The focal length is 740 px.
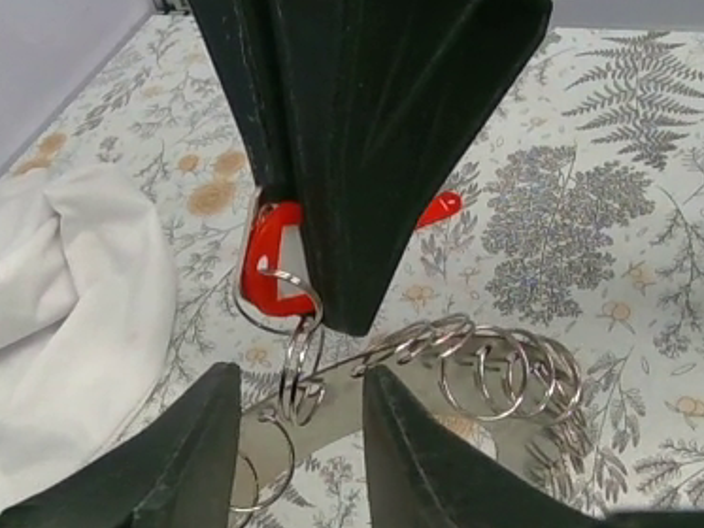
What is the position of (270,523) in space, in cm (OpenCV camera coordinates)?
(-4.3, 13.7, 38.1)

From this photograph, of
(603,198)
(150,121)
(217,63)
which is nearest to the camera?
(217,63)

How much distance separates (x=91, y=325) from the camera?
47.9 cm

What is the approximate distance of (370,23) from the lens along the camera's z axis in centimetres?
12.6

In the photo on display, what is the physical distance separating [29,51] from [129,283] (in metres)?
0.348

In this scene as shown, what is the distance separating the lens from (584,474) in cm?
36.4

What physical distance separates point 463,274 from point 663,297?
0.378ft

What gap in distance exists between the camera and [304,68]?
12.2 centimetres

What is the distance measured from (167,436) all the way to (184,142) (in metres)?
0.555

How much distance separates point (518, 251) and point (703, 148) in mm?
145

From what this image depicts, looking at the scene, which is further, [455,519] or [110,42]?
[110,42]

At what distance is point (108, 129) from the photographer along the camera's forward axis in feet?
2.201

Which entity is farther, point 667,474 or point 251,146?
point 667,474

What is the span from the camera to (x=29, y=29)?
0.705 m

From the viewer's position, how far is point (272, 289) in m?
0.138

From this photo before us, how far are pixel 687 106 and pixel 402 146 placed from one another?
443 millimetres

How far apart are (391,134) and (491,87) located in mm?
26

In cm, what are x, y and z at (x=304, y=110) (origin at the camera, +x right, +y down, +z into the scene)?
(-0.8, -2.6, 12.7)

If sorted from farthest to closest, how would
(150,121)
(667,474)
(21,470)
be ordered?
(150,121), (21,470), (667,474)

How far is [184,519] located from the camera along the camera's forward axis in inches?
3.02

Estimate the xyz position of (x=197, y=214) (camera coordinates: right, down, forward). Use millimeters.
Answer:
(-120, -38, 563)

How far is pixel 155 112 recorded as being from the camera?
26.47 inches

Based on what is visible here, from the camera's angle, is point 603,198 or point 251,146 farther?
point 603,198
